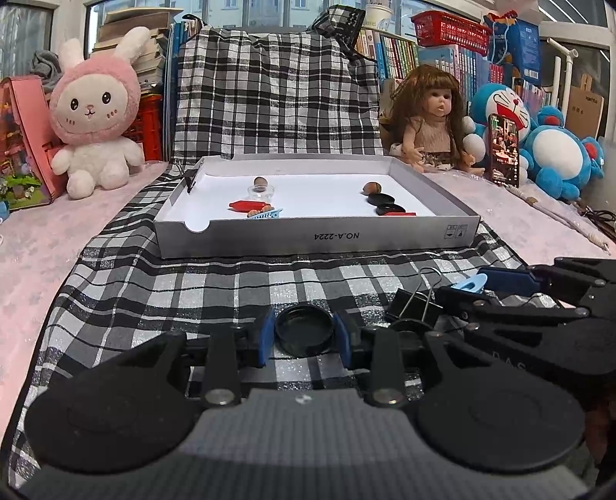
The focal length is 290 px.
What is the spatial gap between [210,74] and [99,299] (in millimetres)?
428

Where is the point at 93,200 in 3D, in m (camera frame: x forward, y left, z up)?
(0.334, 0.308, 0.064)

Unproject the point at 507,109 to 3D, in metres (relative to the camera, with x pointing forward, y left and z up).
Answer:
(0.472, -0.455, 0.305)

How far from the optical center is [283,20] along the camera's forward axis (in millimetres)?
646

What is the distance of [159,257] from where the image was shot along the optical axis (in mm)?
218

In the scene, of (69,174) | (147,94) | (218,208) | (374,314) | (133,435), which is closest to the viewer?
(133,435)

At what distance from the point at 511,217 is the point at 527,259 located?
0.129 metres

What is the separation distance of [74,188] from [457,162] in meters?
0.710

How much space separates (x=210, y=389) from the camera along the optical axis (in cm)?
6.3

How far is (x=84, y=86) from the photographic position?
278 mm

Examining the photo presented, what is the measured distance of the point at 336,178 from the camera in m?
0.410

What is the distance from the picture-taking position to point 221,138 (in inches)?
17.96

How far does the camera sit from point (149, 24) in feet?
1.239

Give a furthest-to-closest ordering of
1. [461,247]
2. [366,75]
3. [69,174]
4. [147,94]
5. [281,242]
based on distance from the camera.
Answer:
[366,75] > [147,94] > [69,174] > [461,247] > [281,242]

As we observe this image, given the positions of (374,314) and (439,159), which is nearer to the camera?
(374,314)

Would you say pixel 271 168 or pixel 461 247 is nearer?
pixel 461 247

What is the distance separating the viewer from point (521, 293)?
0.157 meters

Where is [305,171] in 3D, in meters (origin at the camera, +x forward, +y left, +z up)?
(0.418, -0.001, 0.109)

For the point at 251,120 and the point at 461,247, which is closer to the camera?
the point at 461,247

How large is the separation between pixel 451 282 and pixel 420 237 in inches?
2.07

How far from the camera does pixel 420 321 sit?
0.159 metres

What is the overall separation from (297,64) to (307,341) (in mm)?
508

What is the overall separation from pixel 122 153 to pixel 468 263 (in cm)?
51.5
